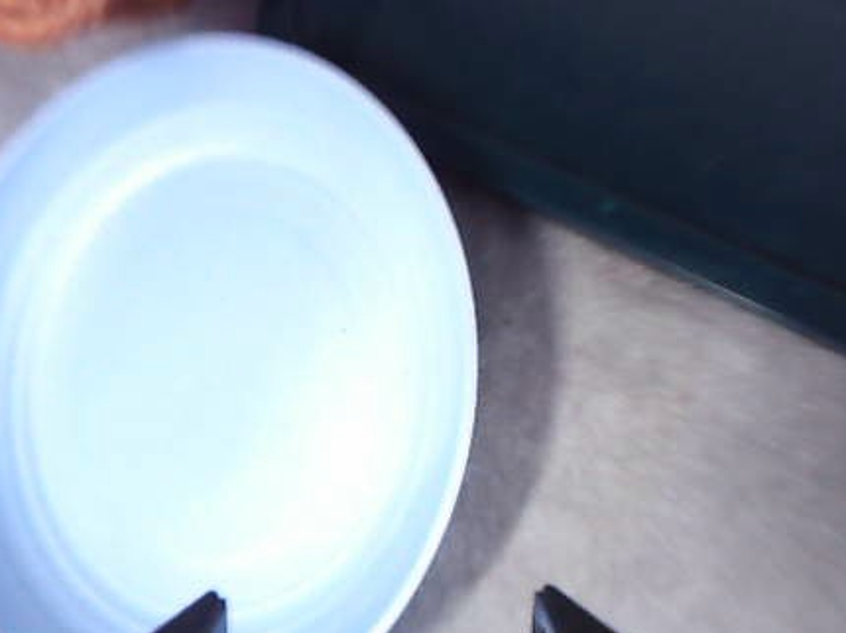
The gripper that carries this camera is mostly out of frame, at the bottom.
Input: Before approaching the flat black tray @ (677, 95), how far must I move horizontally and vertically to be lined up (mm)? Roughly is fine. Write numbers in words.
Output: Right by seventy-two millimetres, up by sixty-four millimetres.
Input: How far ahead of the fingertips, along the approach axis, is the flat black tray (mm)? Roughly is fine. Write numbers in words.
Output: One hundred twenty-three millimetres.
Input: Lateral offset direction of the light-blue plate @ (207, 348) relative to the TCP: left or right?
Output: Left.
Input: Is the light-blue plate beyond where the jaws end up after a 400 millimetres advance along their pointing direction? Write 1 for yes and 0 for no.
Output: 0
